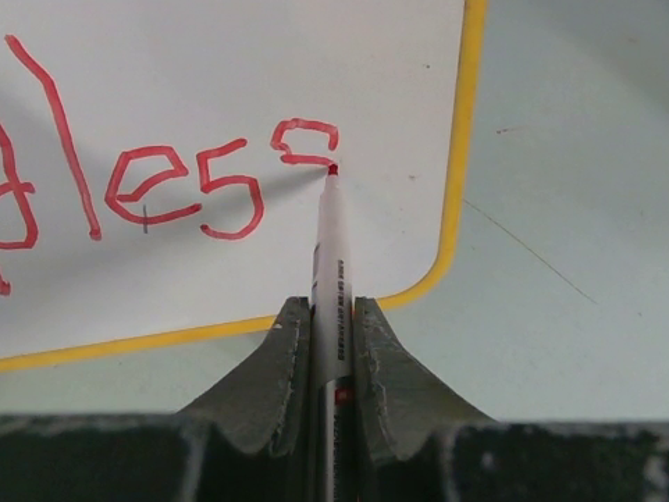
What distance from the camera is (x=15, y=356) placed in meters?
0.210

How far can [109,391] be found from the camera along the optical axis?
23.7 centimetres

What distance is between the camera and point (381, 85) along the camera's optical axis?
0.174 m

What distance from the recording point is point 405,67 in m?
0.172

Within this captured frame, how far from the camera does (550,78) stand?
28.7 cm

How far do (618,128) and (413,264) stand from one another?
0.145 metres

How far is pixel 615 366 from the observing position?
269mm

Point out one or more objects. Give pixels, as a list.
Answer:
- white red-ink marker [330, 252]

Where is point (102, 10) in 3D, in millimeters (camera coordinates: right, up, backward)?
(-58, 60, -147)

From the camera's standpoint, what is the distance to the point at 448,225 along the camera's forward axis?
212 millimetres

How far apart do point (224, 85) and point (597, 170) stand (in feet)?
0.644

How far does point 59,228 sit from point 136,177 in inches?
1.19

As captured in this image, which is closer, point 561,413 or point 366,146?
point 366,146

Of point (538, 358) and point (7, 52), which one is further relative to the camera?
point (538, 358)

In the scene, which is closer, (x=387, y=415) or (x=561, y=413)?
(x=387, y=415)

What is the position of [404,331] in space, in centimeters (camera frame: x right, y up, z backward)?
(3.0, -3.5, -25.8)

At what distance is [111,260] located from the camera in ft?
0.637

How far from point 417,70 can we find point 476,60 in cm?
1.8
